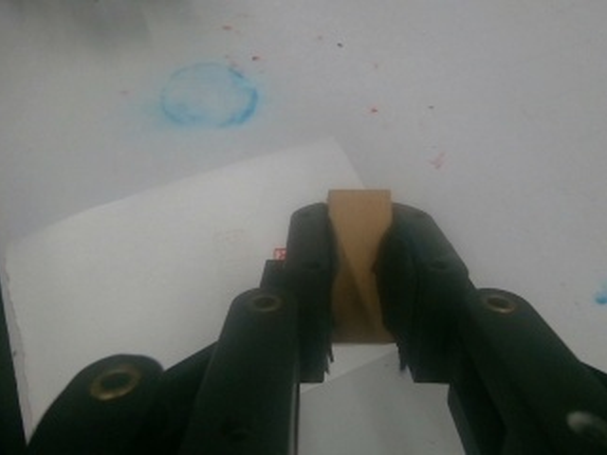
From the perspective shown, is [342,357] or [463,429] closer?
[463,429]

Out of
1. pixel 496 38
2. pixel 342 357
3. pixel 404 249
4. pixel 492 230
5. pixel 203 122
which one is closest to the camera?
pixel 404 249

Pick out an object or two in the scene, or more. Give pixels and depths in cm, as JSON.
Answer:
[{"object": "small wooden block", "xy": [359, 249], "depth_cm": 9.9}]

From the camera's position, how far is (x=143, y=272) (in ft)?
0.553

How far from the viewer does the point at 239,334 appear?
0.219ft

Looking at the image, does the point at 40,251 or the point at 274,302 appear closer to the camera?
the point at 274,302

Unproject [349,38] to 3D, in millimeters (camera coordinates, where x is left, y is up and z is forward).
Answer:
(-27, 110, 238)

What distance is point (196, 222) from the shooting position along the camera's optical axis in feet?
0.590

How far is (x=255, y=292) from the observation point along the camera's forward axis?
0.253 ft

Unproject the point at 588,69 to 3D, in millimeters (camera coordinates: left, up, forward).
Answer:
(-173, 96, 240)

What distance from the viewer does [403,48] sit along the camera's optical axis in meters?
0.238

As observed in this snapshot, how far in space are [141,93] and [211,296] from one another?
0.377 feet

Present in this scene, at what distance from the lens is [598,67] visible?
0.791 feet

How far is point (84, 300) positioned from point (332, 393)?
10.2 cm

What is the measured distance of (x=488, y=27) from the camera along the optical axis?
0.251 meters

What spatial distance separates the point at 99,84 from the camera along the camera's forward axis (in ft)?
0.698

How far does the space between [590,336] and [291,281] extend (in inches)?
5.98

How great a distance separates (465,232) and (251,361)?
5.83 inches
